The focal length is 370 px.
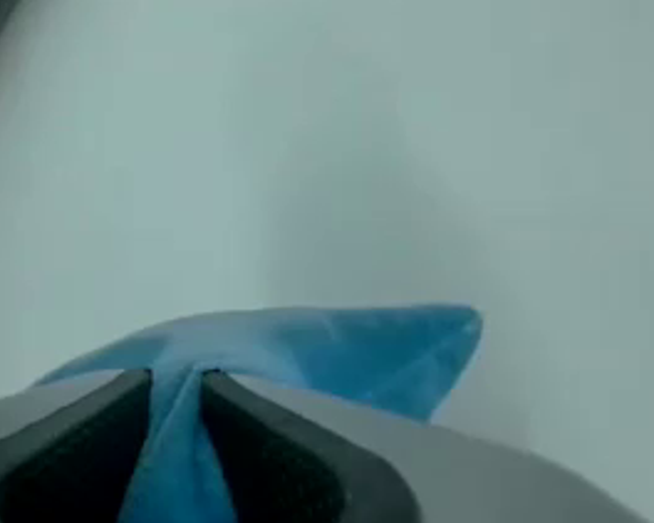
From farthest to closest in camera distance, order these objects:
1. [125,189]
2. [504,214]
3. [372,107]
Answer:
[125,189] > [372,107] > [504,214]

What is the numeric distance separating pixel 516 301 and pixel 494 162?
134 millimetres

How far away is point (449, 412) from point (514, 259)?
0.163m

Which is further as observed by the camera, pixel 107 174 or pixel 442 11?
pixel 107 174

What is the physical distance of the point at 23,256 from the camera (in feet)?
2.756

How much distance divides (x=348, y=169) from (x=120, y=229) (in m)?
0.461

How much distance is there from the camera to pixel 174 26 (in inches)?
23.19

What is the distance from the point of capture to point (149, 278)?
0.600 m

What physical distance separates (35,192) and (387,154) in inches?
37.62

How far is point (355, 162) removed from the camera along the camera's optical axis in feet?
1.475

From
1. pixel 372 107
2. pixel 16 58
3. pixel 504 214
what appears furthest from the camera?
pixel 16 58

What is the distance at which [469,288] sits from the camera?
40.0 centimetres

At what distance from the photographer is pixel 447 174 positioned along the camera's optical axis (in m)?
0.407

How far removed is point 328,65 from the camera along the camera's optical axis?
1.512ft

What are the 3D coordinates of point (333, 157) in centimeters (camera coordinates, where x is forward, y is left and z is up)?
(46.1, -1.1, 12.5)

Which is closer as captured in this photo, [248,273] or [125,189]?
[248,273]

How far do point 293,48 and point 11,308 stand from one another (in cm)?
109.0

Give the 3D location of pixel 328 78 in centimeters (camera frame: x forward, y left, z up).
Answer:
(46.2, -1.3, 23.3)

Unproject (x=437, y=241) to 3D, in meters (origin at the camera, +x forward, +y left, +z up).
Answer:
(0.413, -0.115, 0.019)

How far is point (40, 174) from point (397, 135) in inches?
37.14

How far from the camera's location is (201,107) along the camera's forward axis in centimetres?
55.7

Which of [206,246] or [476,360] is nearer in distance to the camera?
[476,360]

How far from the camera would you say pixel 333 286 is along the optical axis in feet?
1.514
